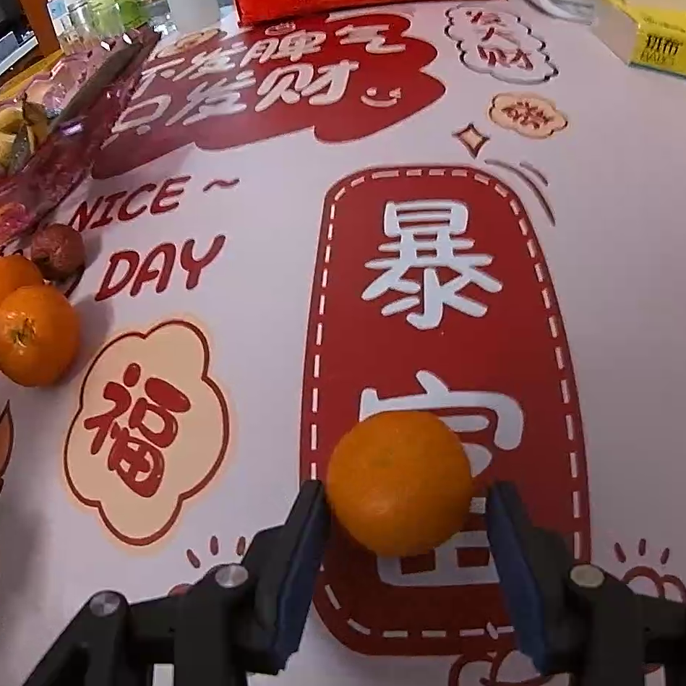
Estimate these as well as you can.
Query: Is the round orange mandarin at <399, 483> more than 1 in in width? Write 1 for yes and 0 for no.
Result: 1
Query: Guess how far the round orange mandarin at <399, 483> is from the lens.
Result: 10 cm.
